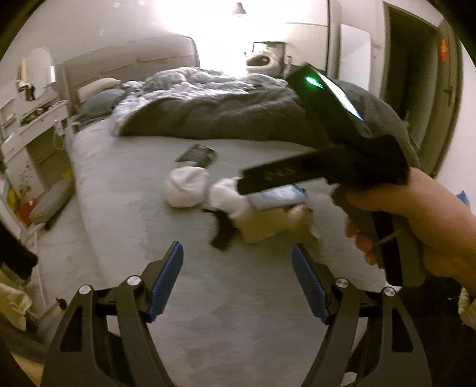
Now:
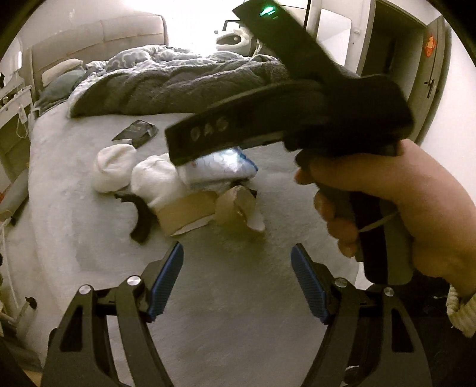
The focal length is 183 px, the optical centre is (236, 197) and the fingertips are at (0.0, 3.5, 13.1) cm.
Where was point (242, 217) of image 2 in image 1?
[304, 228]
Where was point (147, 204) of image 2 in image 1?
[229, 217]
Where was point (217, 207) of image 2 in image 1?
[286, 221]
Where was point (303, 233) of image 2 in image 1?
[346, 241]
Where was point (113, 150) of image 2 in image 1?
[188, 172]
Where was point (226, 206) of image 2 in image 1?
[291, 221]
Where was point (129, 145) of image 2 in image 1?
[201, 168]
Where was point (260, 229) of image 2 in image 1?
[317, 237]
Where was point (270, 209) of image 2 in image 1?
[322, 222]
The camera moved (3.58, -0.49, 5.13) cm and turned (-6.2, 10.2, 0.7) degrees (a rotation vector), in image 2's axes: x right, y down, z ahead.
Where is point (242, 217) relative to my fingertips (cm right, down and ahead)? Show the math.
Match in image 1: (304, 228)
Lens distortion: too large to triangulate
Estimated depth: about 13.3 cm
Right of the camera = (x - centre x) * depth / focal length = (242 - 236) * 13.3 / 183 = 0.4 cm
Down from the camera = (y - centre y) * depth / focal length = (217 - 197) * 13.3 / 183 = 1.5 cm
Offset = (right, down, depth) - fingertips = (0.4, 1.5, 13.3) - (0.0, 3.5, 13.1) = (0.4, -2.0, 0.2) cm
Between the fingers? no
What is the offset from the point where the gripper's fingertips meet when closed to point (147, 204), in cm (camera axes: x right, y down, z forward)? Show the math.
Match in image 1: (229, 217)
Lens distortion: too large to triangulate
Estimated depth: about 15.2 cm
Right of the camera: about -8.0 cm
Down from the camera: about 0.7 cm
Offset = (right, down, depth) - fingertips = (-8.0, 0.7, 15.2) - (0.0, 3.5, 13.1) = (-8.0, -2.8, 2.1) cm
Between the fingers? no
